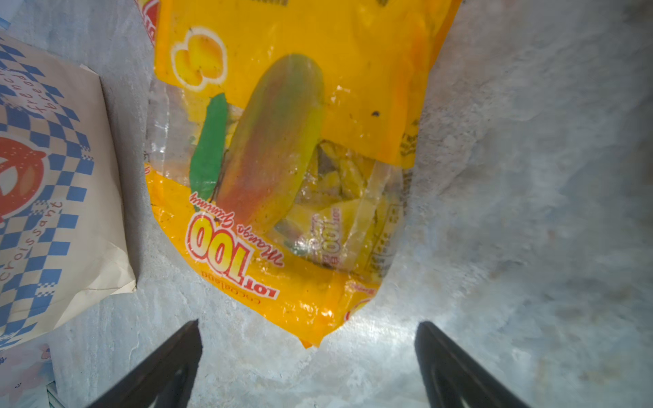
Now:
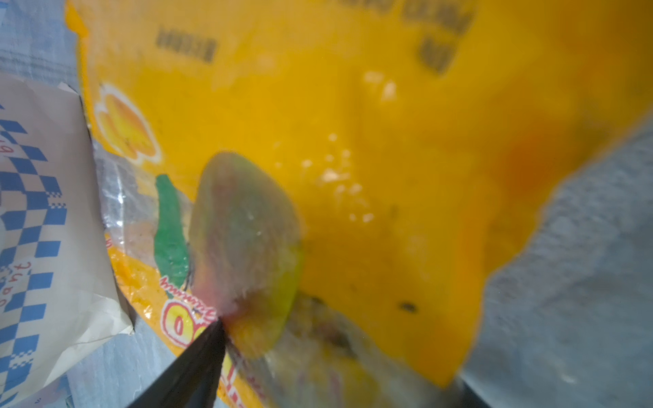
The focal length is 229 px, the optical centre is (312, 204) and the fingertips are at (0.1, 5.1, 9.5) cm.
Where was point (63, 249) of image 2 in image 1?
[88, 196]
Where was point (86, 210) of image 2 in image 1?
[108, 167]
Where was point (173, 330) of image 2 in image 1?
[195, 243]
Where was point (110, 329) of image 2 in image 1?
[116, 280]
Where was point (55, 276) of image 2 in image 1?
[79, 219]
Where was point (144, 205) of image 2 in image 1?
[188, 130]
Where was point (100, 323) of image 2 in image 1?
[110, 272]
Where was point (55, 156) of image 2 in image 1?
[84, 119]
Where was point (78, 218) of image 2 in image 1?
[101, 172]
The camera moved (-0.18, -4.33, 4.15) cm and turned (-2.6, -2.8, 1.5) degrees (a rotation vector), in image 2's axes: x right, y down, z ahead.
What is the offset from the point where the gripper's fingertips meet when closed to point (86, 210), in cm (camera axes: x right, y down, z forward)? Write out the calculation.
Same point in image 1: (108, 167)
Lens distortion: small, but non-square pixels can throw off triangulation
Estimated depth ~ 20.7 cm
Right of the camera = (x - centre x) * depth / focal length = (86 - 312) * 20.7 / 229 = -20.4 cm
Down from the camera = (y - centre y) * depth / focal length = (210 - 204) * 20.7 / 229 = 0.5 cm
Offset = (right, down, depth) - fingertips = (-20.4, 0.5, 20.7) - (0.1, 5.1, 9.5) = (-20.5, -4.6, 11.2) cm
Between the fingers? no
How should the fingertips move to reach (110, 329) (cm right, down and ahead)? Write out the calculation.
Same point in image 1: (116, 280)
Lens distortion: small
With the camera's turn undone = (116, 280) rotated by (2.6, 2.8, -1.5) degrees = (139, 271)
Shift in y = 271 - 329 = -58 px
Pixels from centre = 271 - 204 = 67 px
Depth = (focal length * move down - pixels from centre * move ahead) / shift = (229 * (-4.33) - 67 * 4.15) / (-58) = (-991.57 - 278.05) / (-58) = -1269.62 / (-58) = 21.9 cm
Right of the camera ~ -19.4 cm
Down from the camera ~ 11.2 cm
Offset = (right, down, depth) - fingertips = (-19.4, 11.2, 21.9) - (0.1, 5.1, 9.5) = (-19.5, 6.1, 12.4) cm
Between the fingers? no
